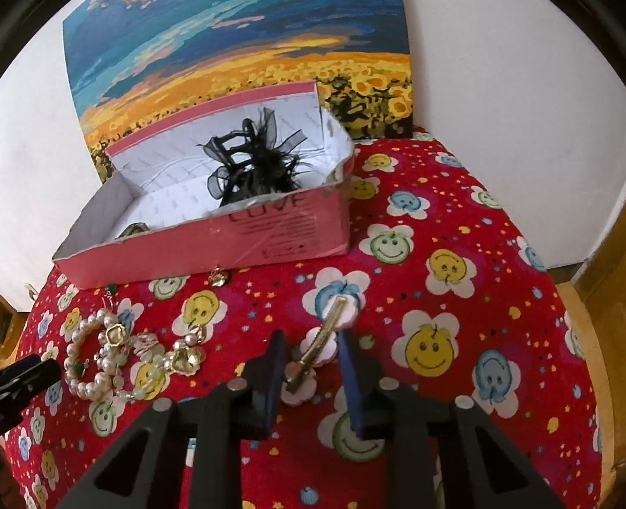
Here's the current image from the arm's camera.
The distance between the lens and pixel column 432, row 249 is 16 cm.
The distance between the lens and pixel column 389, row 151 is 27 cm.
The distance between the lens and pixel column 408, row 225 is 18 cm.
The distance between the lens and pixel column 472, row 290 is 13 cm.
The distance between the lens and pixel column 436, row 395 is 10 cm.
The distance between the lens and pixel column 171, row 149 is 26 cm.
